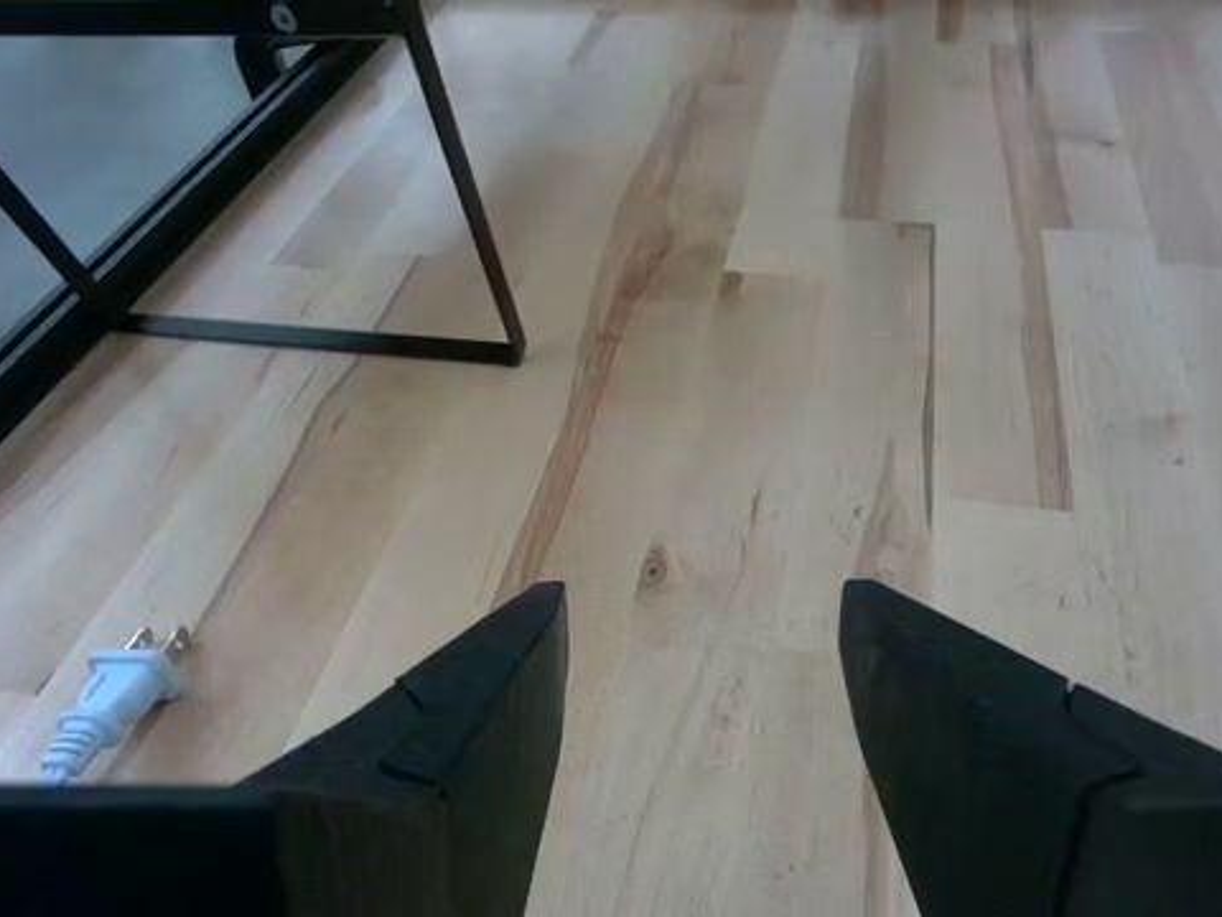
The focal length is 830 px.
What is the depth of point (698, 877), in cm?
20.2
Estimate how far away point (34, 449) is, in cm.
32.6
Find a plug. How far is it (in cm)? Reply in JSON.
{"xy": [120, 689], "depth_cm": 23.2}
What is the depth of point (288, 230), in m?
0.415
